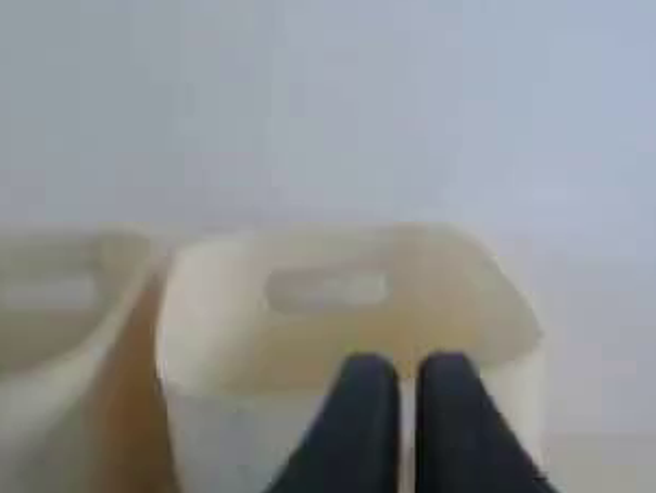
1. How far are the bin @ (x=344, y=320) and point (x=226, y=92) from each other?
0.16 m
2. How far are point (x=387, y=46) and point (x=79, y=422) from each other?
0.28 m
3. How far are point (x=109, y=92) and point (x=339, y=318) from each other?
0.20 m
